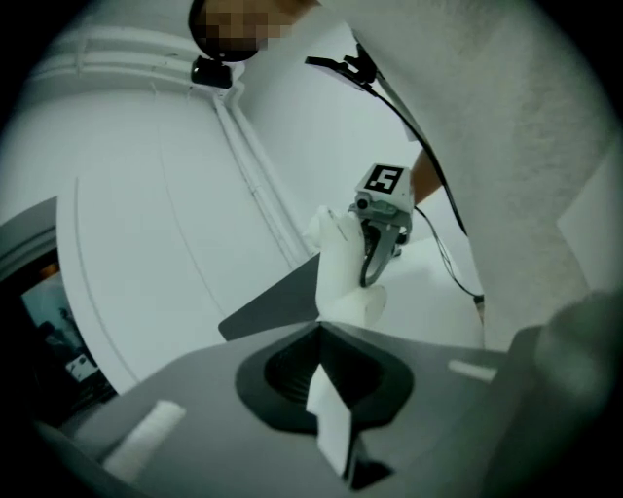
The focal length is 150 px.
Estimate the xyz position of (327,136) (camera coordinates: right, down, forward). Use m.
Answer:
(0.099, -0.772, 0.857)

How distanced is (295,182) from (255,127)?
65.8cm

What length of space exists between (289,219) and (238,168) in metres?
0.502

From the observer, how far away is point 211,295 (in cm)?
54.4

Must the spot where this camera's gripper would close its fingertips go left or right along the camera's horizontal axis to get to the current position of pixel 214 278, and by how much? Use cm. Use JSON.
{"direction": "left", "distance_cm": 44.2}

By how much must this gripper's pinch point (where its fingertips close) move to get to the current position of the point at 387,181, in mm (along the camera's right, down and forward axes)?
(111, -162, 97)

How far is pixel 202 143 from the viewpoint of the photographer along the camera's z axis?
25.95 inches

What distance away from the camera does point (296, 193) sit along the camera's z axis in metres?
1.090

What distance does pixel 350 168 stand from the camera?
885mm

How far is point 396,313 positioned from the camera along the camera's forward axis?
16.34 inches

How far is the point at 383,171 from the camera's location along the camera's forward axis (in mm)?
217

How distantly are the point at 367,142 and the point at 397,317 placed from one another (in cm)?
97.8

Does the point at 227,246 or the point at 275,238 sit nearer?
the point at 227,246

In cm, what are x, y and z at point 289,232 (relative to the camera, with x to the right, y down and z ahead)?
(-16.5, -11.6, 102.6)

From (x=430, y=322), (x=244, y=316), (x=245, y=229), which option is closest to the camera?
(x=430, y=322)

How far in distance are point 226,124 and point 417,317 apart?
1518 millimetres

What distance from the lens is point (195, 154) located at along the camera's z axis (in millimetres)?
611

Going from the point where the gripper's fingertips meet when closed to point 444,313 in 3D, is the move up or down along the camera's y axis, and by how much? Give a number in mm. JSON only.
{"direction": "down", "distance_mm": 130}

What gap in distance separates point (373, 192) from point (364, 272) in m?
0.130

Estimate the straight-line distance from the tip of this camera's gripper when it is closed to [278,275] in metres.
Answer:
0.791

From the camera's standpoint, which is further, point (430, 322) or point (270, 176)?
point (270, 176)

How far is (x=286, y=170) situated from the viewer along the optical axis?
41.51 inches

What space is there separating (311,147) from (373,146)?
428mm

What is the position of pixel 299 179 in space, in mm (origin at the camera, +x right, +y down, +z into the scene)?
(-103, -529, 1043)

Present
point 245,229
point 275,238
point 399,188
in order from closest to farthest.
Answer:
point 399,188 → point 245,229 → point 275,238

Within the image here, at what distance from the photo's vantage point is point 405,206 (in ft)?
0.641

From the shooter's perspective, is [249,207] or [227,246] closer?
[227,246]
